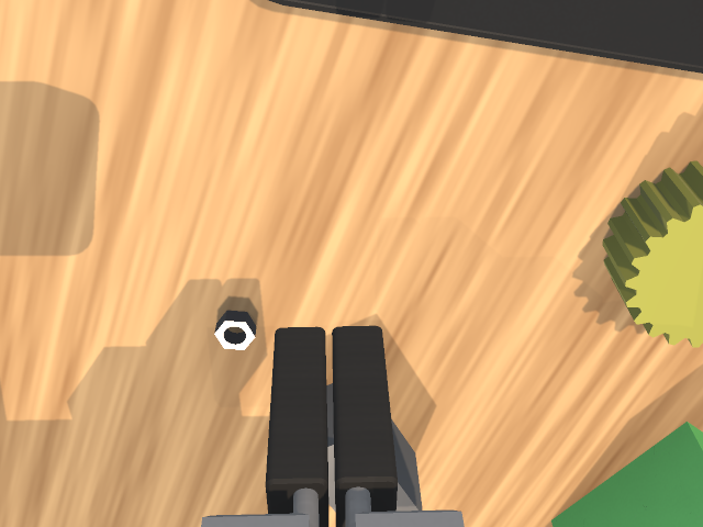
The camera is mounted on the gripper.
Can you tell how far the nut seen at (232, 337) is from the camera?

8.6 inches

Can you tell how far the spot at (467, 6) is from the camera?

6.5 inches

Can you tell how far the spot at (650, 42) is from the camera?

6.7 inches

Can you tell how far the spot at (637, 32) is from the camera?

6.7 inches

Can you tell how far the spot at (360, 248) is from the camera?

8.1 inches

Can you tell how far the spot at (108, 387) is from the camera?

9.1 inches

